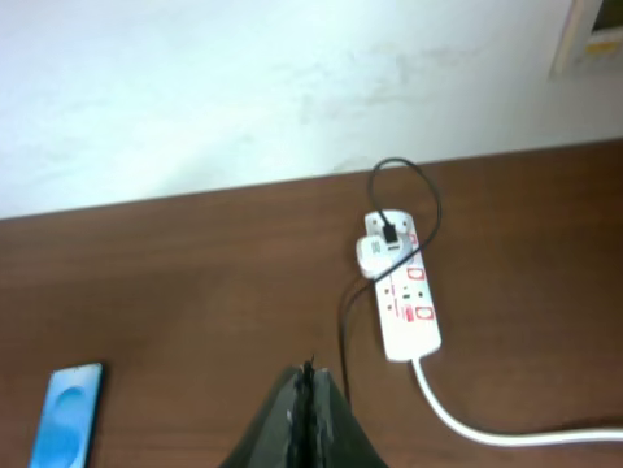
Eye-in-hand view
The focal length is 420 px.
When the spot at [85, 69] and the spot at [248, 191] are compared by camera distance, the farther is the spot at [248, 191].
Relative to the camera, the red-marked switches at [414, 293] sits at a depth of 20.6 inches.
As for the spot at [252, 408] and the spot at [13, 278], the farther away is the spot at [13, 278].
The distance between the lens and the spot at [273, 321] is 22.3 inches.
